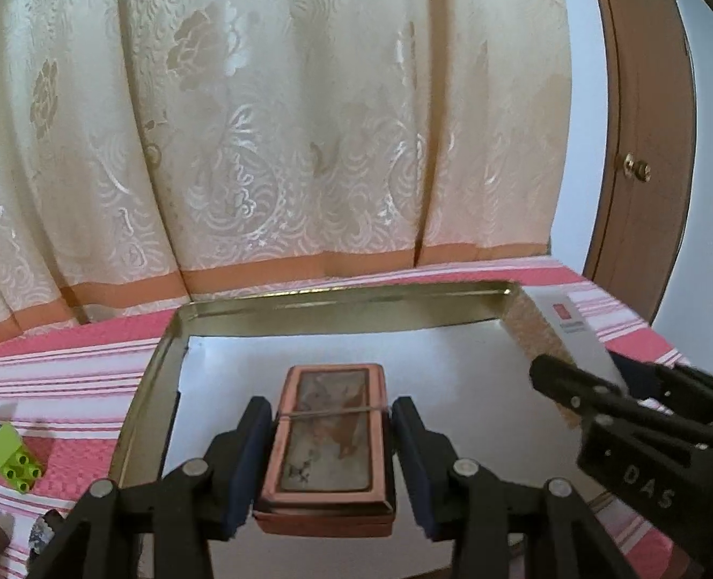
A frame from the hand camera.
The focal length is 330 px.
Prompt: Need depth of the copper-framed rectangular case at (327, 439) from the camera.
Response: Somewhere near 9.9 centimeters.

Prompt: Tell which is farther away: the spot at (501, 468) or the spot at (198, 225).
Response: The spot at (198, 225), it's more distant.

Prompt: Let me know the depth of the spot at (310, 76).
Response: Its depth is about 27.2 centimeters.

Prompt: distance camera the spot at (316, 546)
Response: Approximately 11.9 centimeters.

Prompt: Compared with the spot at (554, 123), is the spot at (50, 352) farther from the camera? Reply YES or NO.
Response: NO

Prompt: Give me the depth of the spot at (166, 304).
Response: Depth: 31.3 centimeters.

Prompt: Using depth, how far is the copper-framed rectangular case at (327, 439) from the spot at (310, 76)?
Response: Roughly 31.3 centimeters.

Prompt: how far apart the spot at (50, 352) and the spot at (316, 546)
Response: My estimate is 33.6 centimeters.

